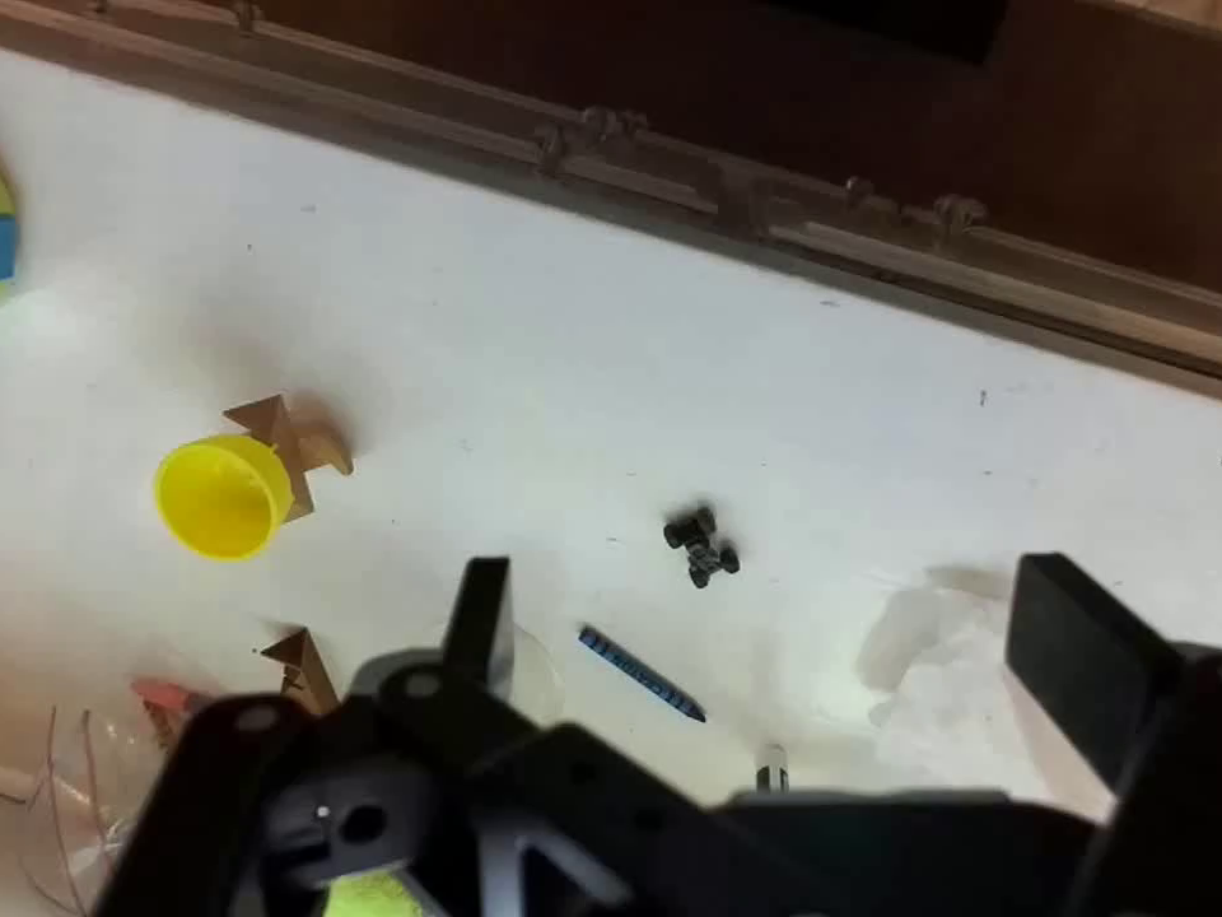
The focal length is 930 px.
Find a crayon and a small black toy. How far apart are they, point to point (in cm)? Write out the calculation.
Crayon: at (644, 674), depth ≈ 51.1 cm
Small black toy: at (700, 545), depth ≈ 47.1 cm
Difference in the image plane ≈ 7.8 cm
Depth difference = 51.1 − 47.1 = 4.0 cm
Total distance = √(difference in the image plane² + depth difference²) = √(7.8² + 4.0²) = 8.8 cm
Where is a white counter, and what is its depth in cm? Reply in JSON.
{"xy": [561, 357], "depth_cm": 45.7}
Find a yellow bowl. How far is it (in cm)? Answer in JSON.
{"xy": [218, 498], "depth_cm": 44.6}
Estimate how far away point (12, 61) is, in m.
0.441
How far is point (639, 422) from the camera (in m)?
0.463
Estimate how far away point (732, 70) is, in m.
1.164
